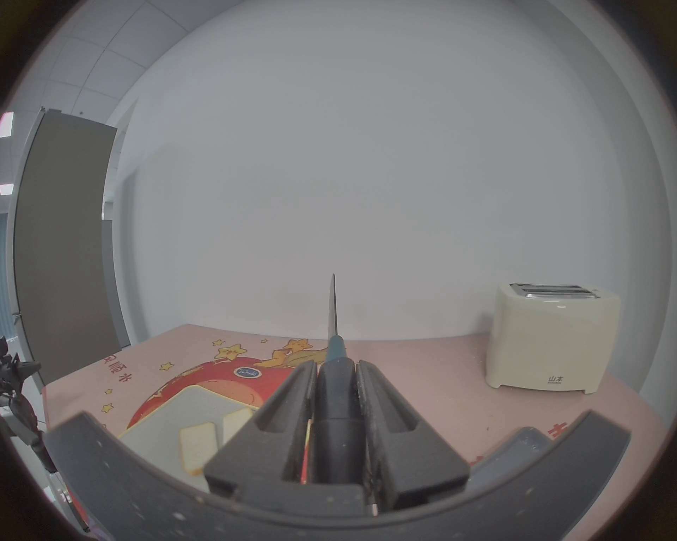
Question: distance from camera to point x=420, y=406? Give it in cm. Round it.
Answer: 22cm

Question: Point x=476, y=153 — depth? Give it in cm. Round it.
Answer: 35cm

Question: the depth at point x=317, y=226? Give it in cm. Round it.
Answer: 44cm

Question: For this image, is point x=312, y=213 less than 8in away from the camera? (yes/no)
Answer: no

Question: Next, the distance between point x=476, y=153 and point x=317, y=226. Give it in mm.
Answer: 456mm

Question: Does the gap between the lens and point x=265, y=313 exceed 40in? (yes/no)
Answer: no

